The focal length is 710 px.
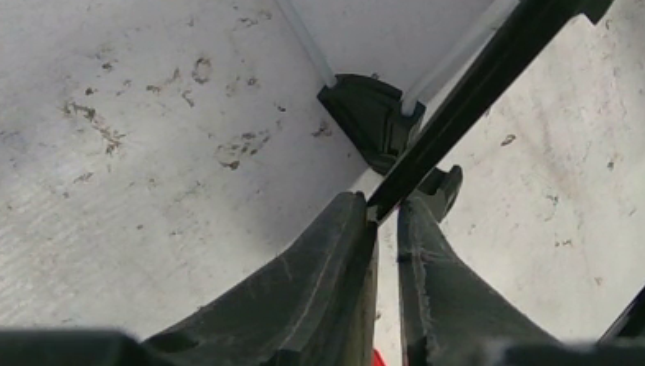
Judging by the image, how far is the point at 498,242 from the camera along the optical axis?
353 mm

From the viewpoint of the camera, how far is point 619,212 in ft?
1.36

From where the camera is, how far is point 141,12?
23.3cm

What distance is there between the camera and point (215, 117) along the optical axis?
25.3 cm

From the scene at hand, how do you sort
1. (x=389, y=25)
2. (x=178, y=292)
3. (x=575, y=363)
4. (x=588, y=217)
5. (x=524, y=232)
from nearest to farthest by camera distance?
(x=575, y=363) → (x=178, y=292) → (x=389, y=25) → (x=524, y=232) → (x=588, y=217)

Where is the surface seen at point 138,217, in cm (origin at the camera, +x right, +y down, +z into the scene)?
(-5.9, 1.1, 24.4)

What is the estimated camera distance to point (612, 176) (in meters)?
0.41

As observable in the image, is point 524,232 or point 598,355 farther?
point 524,232

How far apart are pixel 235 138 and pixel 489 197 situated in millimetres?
143

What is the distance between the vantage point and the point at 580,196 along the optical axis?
0.39 m

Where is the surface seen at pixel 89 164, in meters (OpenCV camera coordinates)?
(-0.072, -0.006, 0.232)

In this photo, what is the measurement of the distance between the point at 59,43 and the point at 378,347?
180 mm

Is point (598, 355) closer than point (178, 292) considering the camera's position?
Yes

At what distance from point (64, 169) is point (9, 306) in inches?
1.69

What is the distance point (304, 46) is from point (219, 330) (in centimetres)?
19.9

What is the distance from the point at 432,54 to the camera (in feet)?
1.01

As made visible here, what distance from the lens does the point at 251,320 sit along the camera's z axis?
84 millimetres

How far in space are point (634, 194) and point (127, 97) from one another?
0.32 metres

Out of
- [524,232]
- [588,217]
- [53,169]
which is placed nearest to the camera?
[53,169]

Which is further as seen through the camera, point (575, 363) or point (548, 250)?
point (548, 250)

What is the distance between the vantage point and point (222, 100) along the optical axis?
25.4 cm

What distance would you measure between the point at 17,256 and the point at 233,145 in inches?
3.03

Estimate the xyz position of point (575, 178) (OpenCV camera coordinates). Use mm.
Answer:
(141, -3, 383)
